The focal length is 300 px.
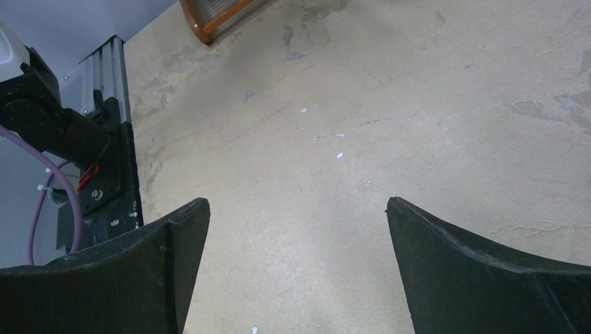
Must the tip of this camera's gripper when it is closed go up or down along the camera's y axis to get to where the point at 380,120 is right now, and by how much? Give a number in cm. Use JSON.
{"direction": "up", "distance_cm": 6.2}

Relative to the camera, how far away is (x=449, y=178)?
0.23 meters

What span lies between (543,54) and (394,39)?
0.419ft

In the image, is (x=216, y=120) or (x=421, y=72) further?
(x=216, y=120)

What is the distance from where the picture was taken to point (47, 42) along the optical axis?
55.6cm

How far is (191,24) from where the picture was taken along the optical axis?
0.43 meters

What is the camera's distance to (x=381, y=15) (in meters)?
0.33

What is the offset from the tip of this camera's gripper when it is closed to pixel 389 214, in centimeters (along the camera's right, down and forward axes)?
(4.5, 0.6, -0.2)

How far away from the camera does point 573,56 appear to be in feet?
0.76

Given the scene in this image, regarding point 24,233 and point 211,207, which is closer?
point 211,207

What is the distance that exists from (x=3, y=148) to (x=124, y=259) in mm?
726

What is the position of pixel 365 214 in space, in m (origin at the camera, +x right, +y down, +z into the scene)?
(0.052, 0.035, 0.246)

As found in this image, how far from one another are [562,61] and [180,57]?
1.524 feet

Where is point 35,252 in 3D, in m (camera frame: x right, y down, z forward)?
(-0.352, 0.107, 0.396)

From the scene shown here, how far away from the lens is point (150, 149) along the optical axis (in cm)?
40.2

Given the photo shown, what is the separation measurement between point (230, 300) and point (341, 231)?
0.380 ft

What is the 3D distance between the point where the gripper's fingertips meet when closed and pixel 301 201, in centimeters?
12.7

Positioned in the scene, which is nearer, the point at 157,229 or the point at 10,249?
the point at 157,229

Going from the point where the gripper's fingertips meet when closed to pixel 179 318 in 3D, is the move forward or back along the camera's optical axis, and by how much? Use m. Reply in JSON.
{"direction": "back", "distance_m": 0.037}

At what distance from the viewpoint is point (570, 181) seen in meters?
0.20

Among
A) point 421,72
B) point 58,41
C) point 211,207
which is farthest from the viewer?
point 58,41

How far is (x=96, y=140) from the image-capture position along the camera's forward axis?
0.40 metres

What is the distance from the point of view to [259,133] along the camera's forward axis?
332 mm

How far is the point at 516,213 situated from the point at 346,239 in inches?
4.73

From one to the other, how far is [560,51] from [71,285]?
0.33 m

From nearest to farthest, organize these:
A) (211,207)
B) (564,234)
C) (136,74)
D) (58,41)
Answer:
(564,234) → (211,207) → (136,74) → (58,41)

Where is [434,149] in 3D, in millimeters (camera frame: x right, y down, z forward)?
(108, -18, 245)
